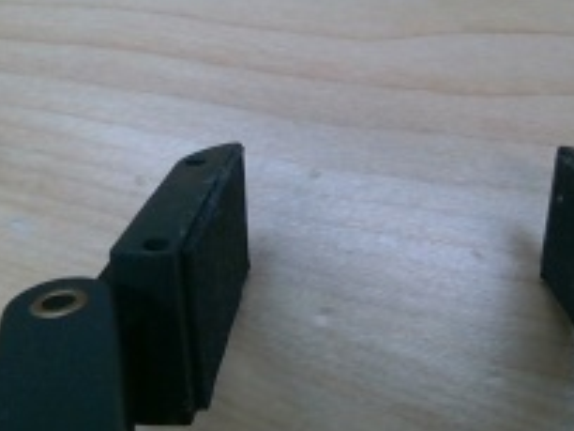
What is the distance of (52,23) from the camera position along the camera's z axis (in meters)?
0.139

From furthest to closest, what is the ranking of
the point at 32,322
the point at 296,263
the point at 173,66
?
the point at 173,66 → the point at 296,263 → the point at 32,322

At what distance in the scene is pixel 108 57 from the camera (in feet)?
0.437

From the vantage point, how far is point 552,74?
12.3 cm

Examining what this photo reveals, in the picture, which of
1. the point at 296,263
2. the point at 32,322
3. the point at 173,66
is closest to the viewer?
the point at 32,322

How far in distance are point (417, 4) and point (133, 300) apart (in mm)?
97

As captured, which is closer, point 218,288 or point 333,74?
point 218,288

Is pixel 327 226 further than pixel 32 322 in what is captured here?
Yes

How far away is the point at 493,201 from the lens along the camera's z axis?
0.112 meters

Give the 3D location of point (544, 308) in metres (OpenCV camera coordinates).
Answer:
(0.045, 0.016, 0.104)

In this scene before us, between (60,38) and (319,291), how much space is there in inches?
3.19

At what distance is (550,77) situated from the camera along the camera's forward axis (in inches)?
4.84

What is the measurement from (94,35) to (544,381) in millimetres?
114

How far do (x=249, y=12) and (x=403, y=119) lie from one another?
0.044 meters

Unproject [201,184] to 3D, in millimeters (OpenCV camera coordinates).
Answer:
(-11, -4, 82)

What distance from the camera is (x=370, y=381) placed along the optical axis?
101mm

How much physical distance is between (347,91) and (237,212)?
4.7 cm

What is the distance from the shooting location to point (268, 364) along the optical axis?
0.104m

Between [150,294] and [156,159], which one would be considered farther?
[156,159]

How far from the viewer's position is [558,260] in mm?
94

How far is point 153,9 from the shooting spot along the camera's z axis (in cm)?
13.8

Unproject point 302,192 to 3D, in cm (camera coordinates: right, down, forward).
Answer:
(0.3, -0.4, 11.6)
